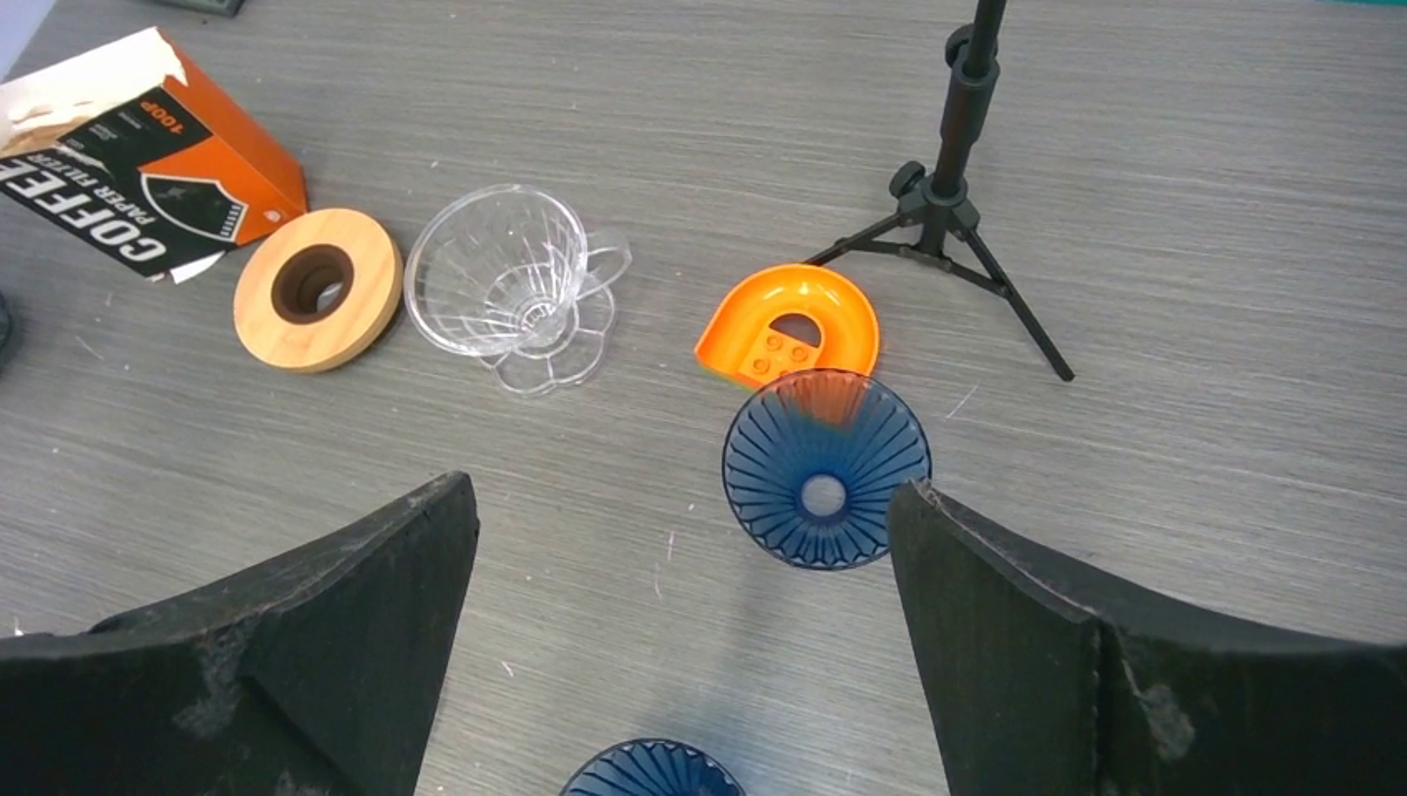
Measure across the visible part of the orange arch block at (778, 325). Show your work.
Real size ≈ 9.7 cm
Endpoints: (703, 335), (872, 313)
Size in pixels = √((872 − 703)² + (335 − 313)²) = 170 px
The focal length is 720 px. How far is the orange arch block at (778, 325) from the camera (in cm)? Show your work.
Depth = focal length × real size / size in pixels = 720 × 9.7 / 170 = 41.1 cm
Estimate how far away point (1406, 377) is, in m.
0.374
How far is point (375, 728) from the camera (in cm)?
10.2
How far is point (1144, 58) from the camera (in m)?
0.461
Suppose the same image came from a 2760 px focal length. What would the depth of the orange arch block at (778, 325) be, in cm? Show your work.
Depth = focal length × real size / size in pixels = 2760 × 9.7 / 170 = 157.5 cm
